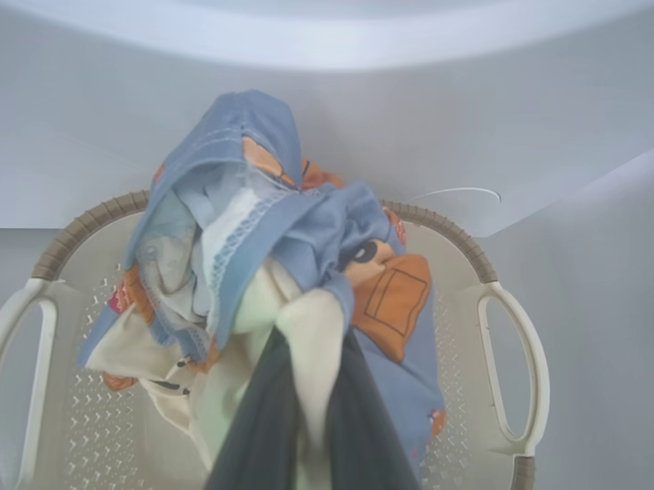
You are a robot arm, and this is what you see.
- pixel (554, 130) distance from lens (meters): 0.214
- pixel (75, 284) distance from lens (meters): 0.189
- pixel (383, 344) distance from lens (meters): 0.092
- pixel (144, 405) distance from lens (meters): 0.247
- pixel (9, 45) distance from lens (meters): 0.125
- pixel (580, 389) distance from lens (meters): 0.377
